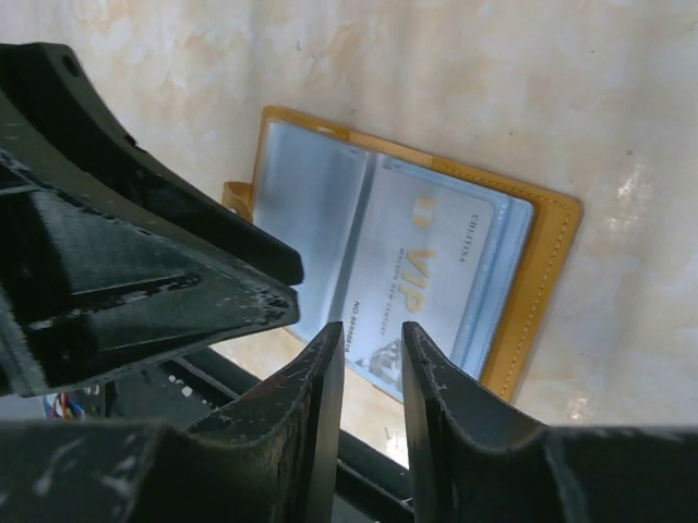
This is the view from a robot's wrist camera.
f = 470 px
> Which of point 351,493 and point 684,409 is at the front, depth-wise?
Point 684,409
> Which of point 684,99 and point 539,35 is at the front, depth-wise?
Point 684,99
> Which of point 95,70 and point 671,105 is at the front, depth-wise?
Point 671,105
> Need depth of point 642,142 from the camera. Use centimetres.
Approx. 13.7 cm
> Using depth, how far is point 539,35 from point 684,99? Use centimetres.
Approx. 5.1 cm
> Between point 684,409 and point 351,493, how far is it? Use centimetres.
Approx. 16.1 cm
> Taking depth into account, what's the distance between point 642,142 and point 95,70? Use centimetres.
Approx. 36.5 cm
